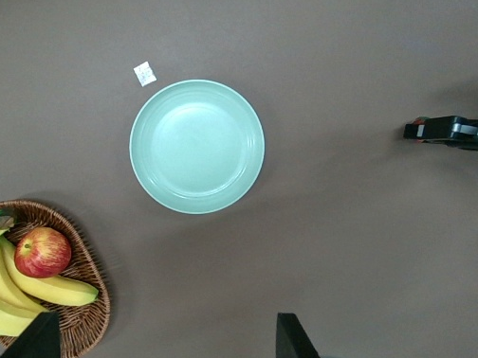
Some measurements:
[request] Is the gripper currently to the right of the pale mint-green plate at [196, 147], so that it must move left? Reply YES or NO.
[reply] NO
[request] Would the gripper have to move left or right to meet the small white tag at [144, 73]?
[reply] left
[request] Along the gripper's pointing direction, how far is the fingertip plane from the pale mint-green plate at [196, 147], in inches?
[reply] 15.8 in
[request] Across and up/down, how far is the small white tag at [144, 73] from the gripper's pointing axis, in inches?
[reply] left: 2.4 in / up: 7.4 in
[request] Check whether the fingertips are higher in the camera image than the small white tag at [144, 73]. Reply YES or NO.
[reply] NO
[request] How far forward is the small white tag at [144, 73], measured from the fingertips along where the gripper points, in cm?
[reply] 39.5 cm
